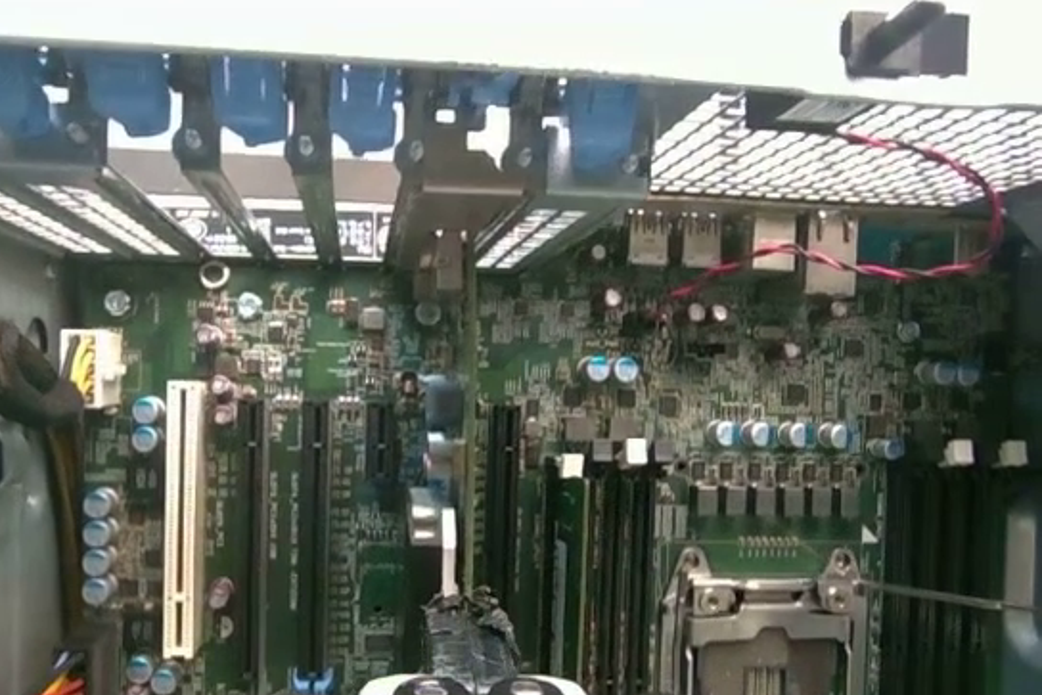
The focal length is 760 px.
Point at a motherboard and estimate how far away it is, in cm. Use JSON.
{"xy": [661, 452], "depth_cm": 23.6}
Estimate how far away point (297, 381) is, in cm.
24.7
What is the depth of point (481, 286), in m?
0.251
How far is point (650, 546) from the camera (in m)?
0.253
